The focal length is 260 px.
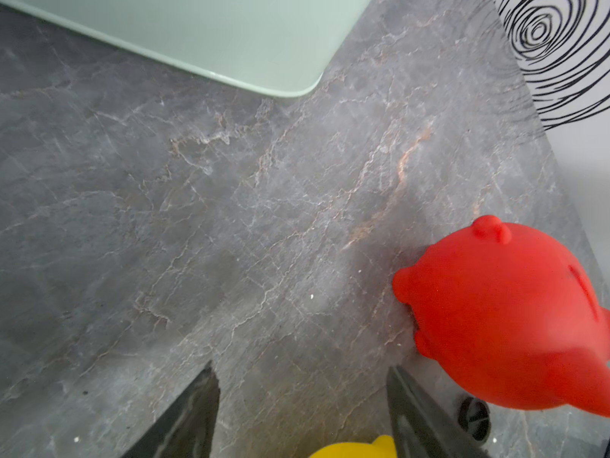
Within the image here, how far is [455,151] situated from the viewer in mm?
291

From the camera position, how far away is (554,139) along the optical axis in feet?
1.47

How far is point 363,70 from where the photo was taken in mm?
246

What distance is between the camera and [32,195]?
124mm

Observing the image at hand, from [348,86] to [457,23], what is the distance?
0.24 meters

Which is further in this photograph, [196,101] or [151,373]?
[196,101]

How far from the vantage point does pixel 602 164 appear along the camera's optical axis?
1.355 ft

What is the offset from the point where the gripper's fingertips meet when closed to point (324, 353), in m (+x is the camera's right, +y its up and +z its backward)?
(0.015, -0.030, -0.084)

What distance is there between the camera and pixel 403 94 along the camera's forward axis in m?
0.27

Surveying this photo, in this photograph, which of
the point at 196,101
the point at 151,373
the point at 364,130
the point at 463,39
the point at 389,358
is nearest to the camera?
the point at 151,373

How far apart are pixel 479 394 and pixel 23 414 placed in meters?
0.25

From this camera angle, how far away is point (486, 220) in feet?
0.56

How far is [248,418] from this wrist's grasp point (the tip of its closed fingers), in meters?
0.08

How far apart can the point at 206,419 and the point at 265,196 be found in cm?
12.5

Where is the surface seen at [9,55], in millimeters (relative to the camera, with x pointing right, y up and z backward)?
(-151, 83, -130)

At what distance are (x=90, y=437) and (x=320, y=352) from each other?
127mm

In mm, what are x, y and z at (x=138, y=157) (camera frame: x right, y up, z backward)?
(-97, 39, -148)

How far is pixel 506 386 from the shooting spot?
15.4 centimetres

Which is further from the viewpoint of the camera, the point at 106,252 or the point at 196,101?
the point at 196,101

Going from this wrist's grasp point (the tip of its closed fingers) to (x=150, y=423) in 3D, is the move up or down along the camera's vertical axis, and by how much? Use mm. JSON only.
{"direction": "down", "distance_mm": 42}

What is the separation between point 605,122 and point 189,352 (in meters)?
0.62

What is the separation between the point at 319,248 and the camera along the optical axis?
0.19m

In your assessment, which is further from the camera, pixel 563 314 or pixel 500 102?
pixel 500 102

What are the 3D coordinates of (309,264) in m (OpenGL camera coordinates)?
(0.003, -0.024, -0.185)

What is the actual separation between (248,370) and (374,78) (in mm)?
260

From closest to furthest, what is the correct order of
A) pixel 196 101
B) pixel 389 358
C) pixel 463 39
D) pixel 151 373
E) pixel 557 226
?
pixel 151 373 → pixel 196 101 → pixel 389 358 → pixel 463 39 → pixel 557 226

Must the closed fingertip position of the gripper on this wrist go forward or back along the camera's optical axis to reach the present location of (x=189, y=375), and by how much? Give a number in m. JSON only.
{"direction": "forward", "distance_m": 0.046}
